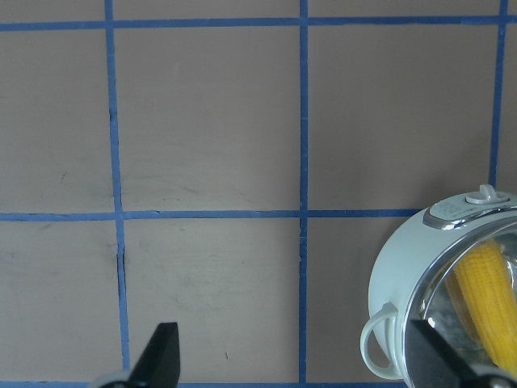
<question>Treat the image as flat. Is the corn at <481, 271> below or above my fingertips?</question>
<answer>above</answer>
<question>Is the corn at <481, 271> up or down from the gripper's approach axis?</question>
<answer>down</answer>
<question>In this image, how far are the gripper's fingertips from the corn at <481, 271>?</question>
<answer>32.1 cm</answer>
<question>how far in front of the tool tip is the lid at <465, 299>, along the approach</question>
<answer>25.1 cm</answer>
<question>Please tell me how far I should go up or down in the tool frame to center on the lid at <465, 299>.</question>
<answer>8.7 cm down</answer>
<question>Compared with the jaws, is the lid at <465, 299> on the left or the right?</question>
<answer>right</answer>
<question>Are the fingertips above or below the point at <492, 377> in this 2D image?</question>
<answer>above</answer>
